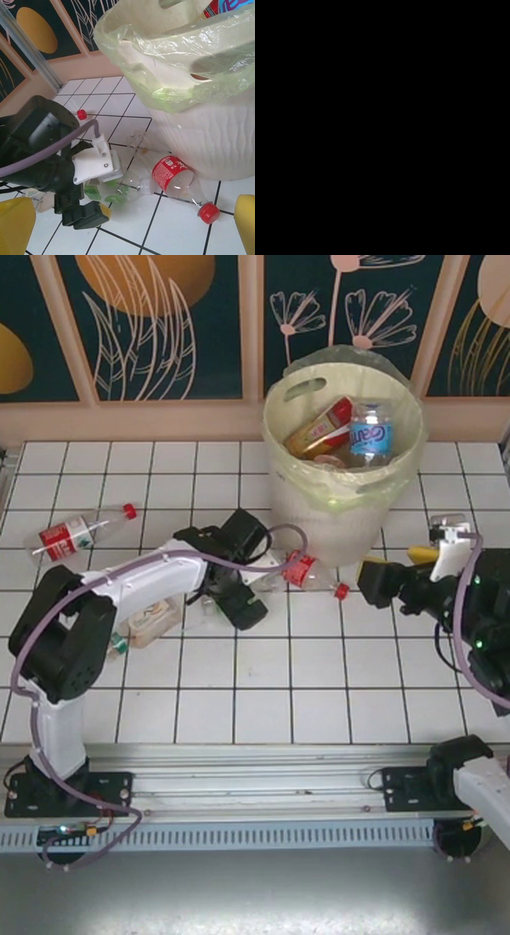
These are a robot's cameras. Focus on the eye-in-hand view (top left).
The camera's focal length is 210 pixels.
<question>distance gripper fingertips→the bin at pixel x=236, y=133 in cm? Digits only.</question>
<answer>22.6</answer>
